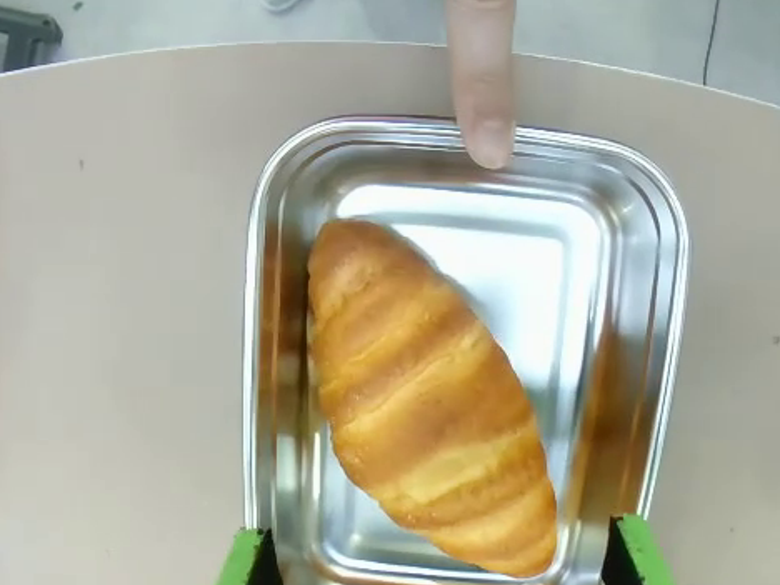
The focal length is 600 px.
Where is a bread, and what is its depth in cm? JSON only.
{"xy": [429, 397], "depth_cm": 18.4}
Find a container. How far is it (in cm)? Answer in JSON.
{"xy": [634, 379], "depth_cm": 19.0}
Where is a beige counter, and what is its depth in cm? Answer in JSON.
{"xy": [75, 329], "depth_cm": 23.4}
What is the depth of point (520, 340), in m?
0.223
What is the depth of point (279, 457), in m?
0.203
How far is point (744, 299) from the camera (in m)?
0.215
